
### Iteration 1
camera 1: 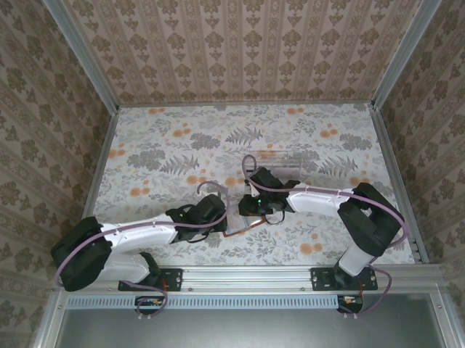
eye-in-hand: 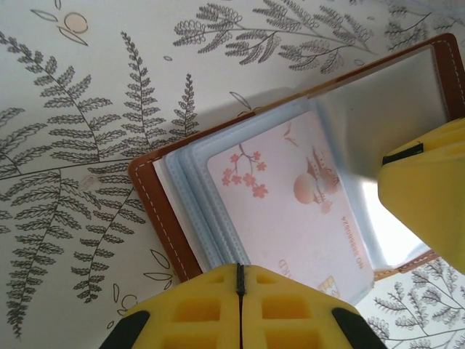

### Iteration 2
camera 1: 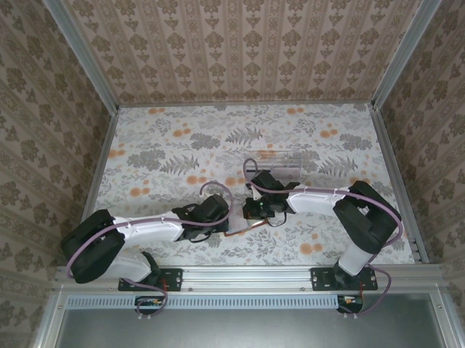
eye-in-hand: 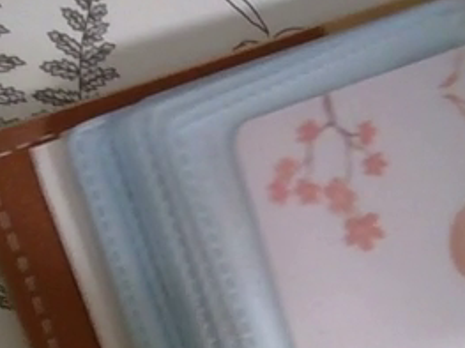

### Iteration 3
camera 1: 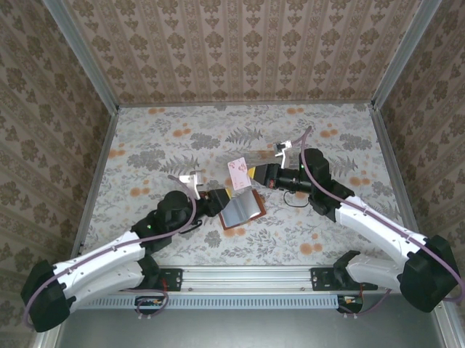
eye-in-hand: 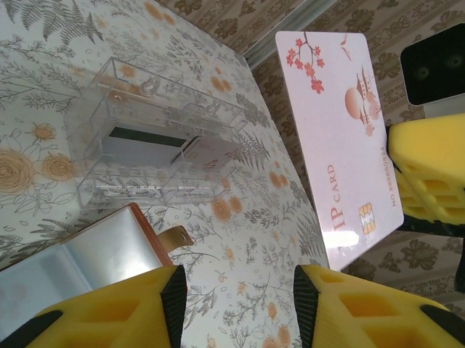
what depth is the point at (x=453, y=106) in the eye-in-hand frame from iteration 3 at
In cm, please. 17.8 cm
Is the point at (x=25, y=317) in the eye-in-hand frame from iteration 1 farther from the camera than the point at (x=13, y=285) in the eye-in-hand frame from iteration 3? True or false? false
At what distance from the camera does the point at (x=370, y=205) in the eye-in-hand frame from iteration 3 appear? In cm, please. 11.2 cm
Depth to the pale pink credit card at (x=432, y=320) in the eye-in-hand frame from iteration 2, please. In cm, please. 10.1 cm
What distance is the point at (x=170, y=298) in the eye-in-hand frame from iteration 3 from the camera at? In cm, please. 7.6 cm
